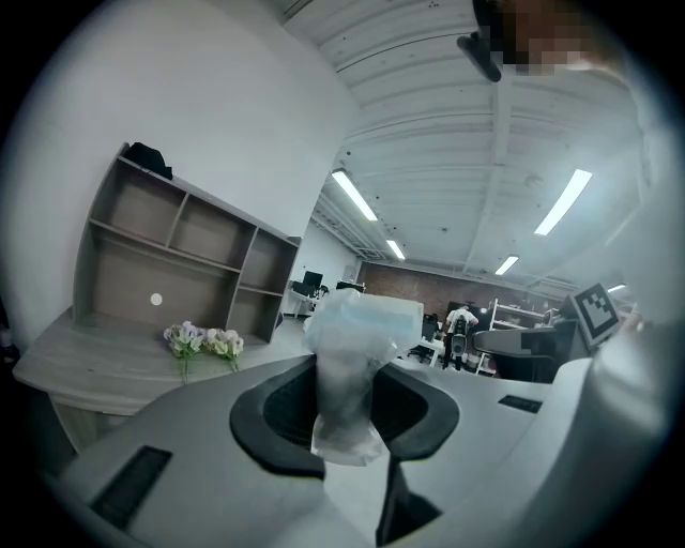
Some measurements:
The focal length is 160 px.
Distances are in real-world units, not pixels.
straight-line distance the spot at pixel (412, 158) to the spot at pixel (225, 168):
2.1 m.
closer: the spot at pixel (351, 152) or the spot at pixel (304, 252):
The spot at pixel (351, 152).
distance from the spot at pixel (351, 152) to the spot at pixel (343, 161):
0.2 m.
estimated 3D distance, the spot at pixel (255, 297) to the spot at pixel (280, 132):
1.0 m.
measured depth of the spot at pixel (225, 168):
0.6 m.
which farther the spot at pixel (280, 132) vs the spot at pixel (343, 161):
The spot at pixel (343, 161).
